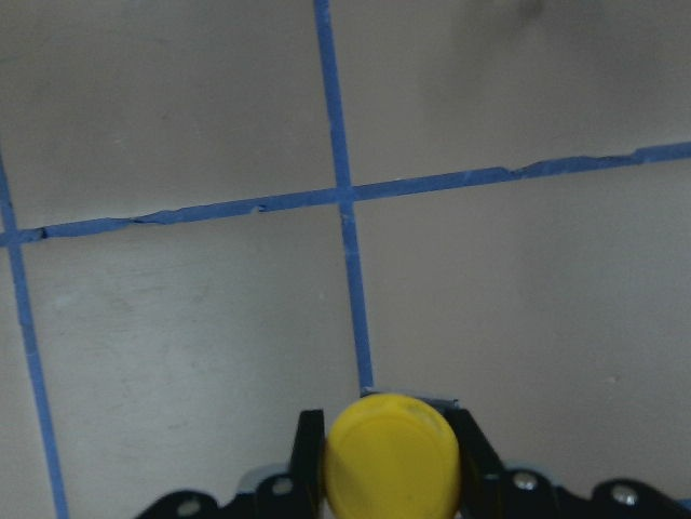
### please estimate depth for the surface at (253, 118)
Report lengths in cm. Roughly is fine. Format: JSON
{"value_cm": 33}

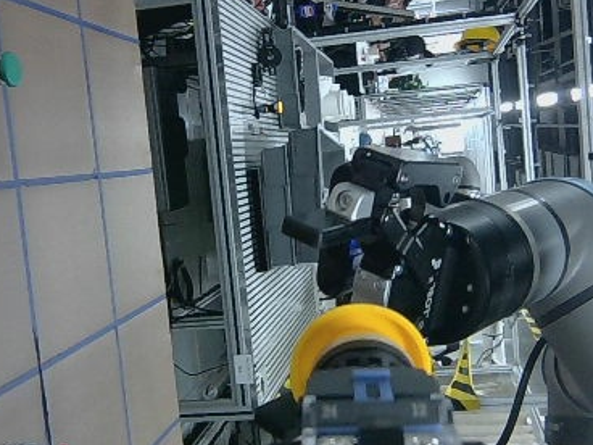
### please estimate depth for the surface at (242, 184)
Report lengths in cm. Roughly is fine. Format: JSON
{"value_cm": 193}

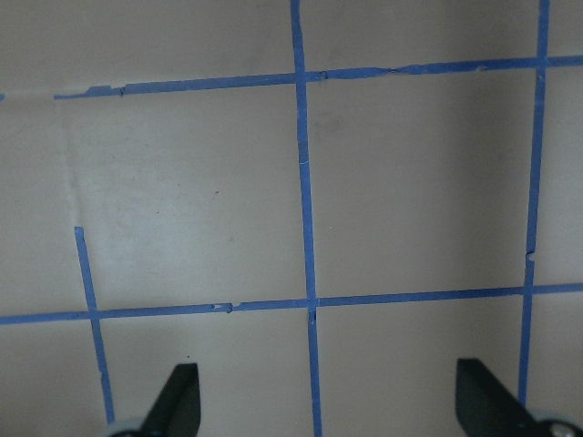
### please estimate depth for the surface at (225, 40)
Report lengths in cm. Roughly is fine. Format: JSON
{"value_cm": 41}

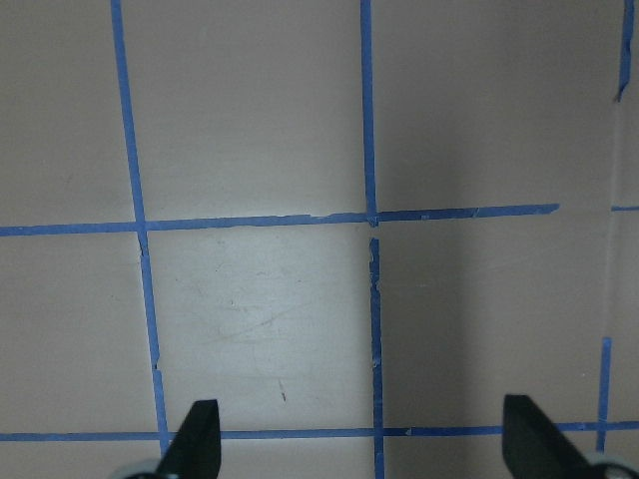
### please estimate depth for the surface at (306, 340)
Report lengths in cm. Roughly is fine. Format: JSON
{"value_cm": 50}

